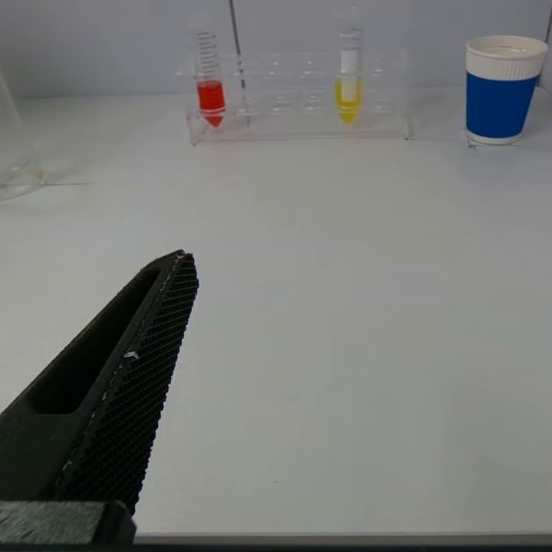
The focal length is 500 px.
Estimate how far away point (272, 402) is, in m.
0.266
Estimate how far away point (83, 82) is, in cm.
67.0
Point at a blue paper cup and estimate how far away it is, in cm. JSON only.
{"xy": [504, 58], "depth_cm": 45.5}
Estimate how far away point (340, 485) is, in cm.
22.8
